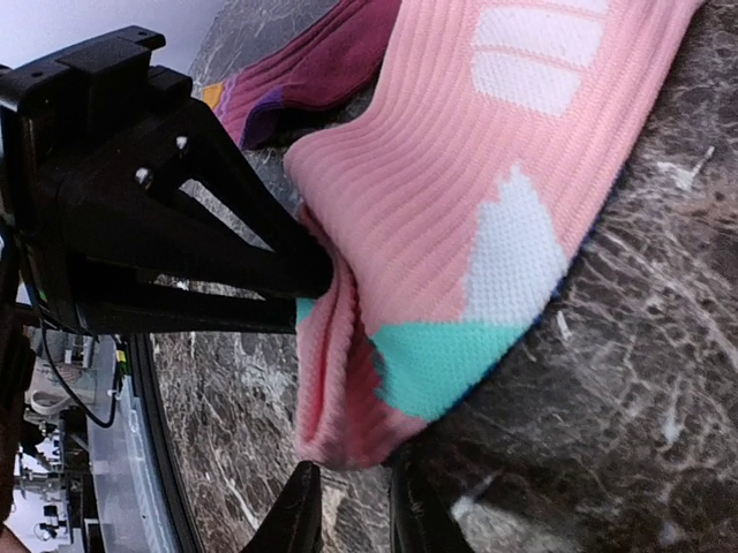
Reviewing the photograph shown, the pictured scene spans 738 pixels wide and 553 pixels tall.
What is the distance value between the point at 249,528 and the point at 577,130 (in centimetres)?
18.9

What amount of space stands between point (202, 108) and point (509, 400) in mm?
129

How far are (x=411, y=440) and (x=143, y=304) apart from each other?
0.086 m

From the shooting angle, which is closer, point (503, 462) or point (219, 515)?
point (503, 462)

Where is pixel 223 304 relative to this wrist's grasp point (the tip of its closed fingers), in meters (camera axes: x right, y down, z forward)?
(-0.042, -0.043, 0.024)

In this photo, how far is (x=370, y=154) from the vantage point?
11.0cm

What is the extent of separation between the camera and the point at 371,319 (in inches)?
3.66

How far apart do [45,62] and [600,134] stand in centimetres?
13.4

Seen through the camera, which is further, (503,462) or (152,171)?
(152,171)

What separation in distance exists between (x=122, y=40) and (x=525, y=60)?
114 millimetres

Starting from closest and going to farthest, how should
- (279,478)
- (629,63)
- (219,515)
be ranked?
1. (629,63)
2. (279,478)
3. (219,515)

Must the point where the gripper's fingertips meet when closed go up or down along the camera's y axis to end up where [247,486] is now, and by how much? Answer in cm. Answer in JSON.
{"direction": "down", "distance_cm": 4.1}

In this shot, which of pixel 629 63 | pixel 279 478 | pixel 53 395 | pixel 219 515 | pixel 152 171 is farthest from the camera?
pixel 53 395

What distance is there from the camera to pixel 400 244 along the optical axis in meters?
0.090

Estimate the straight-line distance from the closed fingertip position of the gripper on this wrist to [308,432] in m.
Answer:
0.018

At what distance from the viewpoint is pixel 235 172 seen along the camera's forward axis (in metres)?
0.119

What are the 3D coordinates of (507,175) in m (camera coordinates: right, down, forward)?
(0.034, -0.023, 0.083)

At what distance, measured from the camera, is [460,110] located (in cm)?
9.7

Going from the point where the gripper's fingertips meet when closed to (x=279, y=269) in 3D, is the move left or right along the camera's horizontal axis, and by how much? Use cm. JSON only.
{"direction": "left", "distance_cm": 2.3}

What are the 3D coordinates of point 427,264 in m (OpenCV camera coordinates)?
(0.015, -0.003, 0.086)

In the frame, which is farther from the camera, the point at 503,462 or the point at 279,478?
the point at 279,478

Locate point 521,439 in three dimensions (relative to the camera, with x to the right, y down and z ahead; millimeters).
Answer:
(36, 35, 77)

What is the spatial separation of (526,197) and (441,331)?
0.034 m

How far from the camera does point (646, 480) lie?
0.178ft

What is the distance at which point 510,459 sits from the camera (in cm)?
7.7

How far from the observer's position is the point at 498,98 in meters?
0.088

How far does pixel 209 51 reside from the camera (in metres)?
0.412
